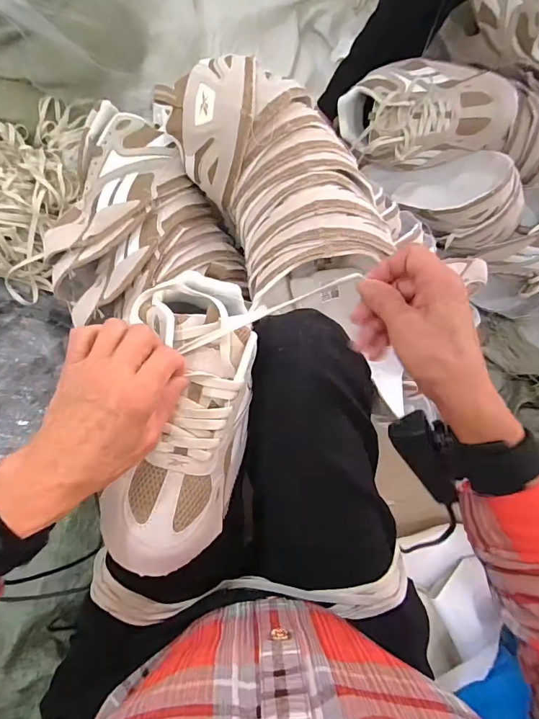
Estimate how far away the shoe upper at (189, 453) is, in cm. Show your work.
Endpoints: (202, 275), (152, 576)
Real size ≈ 25.7 cm
Size in the image = sqrt((202 - 152)^2 + (576 - 275)^2) = 305 px
Focal length ≈ 410 px
Depth = focal length * real size / size in the image = 410 * 25.7 / 305 = 34.5 cm
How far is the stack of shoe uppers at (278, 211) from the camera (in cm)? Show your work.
Endpoints: (180, 80), (350, 332)
Real size ≈ 33.7 cm
Size in the image = sqrt((350 - 180)^2 + (332 - 80)^2) = 304 px
Depth = focal length * real size / size in the image = 410 * 33.7 / 304 = 45.5 cm
